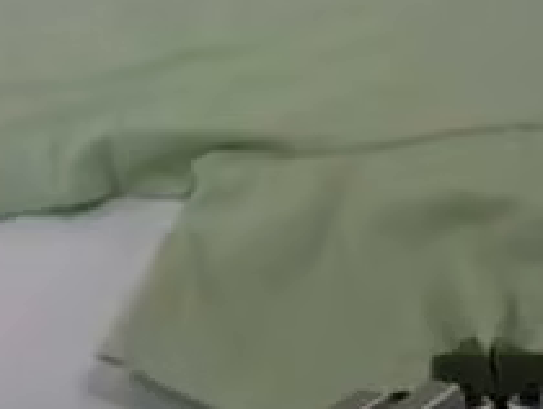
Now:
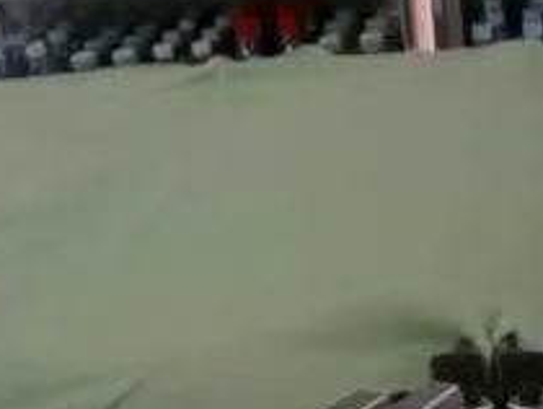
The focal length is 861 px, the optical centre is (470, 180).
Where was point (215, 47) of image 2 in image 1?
out of view
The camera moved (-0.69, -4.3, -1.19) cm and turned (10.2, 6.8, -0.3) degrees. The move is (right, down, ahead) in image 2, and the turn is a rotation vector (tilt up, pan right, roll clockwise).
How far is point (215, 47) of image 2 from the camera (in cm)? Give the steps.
Match in image 1: out of view, so can't triangulate
Estimated depth ≈ 145.6 cm
